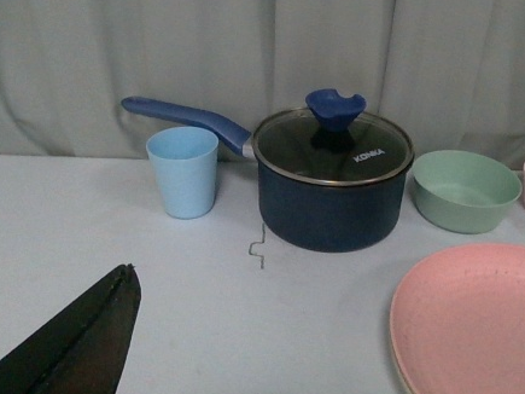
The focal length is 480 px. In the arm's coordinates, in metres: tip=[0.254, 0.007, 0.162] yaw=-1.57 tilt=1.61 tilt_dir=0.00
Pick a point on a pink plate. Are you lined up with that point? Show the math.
Pink plate: at (467, 357)
Going straight down, the gripper lands: below the picture
Offset right in the picture ≈ 0.149 m
Offset up in the picture ≈ 0.184 m
Picture right, in the arm's axes = (cos(yaw), sin(yaw)) = (cos(-1.57), sin(-1.57)) = (0.001, -1.000)
Picture up, in the arm's axes = (-sin(yaw), cos(yaw)) = (1.000, 0.001)
Move = offset right · picture right + offset up · picture up = 0.149 · (0.001, -1.000) + 0.184 · (1.000, 0.001) = (0.184, -0.149) m
Goal = tip + move = (0.254, 0.007) + (0.184, -0.149) = (0.438, -0.142) m
Distance to move = √(0.184² + (-0.149)²) = 0.237 m
Lined up (within 0.02 m)? 0.237 ≥ 0.02, so no
